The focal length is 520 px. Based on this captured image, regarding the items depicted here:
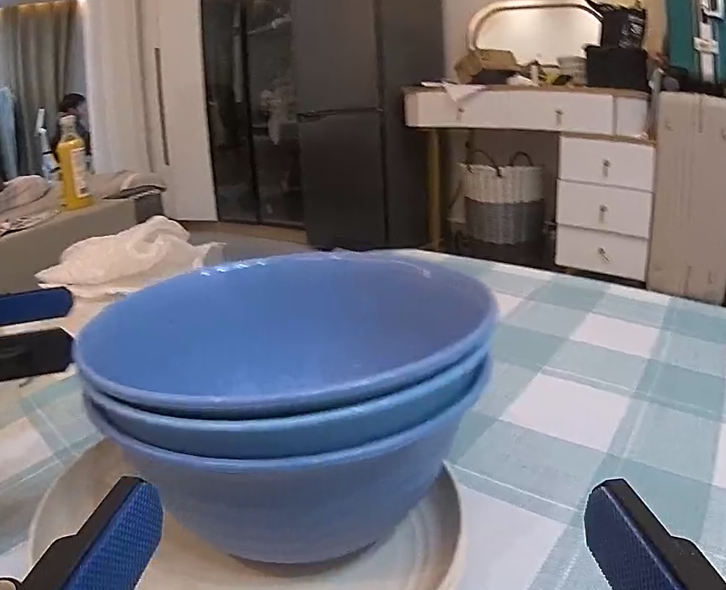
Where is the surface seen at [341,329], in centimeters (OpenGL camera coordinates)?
(-1.2, -1.9, -28.6)

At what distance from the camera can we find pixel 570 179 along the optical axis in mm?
1973

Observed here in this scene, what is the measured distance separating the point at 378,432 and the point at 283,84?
310.5 cm

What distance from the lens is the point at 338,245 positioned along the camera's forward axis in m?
2.848

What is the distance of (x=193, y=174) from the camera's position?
362.9 cm

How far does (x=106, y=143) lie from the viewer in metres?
3.556

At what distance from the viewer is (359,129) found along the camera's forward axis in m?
2.488

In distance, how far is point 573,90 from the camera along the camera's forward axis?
1832mm

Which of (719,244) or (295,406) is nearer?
(295,406)

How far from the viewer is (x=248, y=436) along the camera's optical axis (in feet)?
0.473

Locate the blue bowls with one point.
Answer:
[283,380]

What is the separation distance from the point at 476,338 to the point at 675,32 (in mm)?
2038

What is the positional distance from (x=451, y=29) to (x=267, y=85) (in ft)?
3.870

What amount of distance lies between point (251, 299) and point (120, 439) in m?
0.147

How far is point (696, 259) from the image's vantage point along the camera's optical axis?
5.570 ft

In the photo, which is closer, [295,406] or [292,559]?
[295,406]

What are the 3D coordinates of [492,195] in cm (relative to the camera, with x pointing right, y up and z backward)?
(56.7, 44.3, -220.8)

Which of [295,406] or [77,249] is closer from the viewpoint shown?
[295,406]
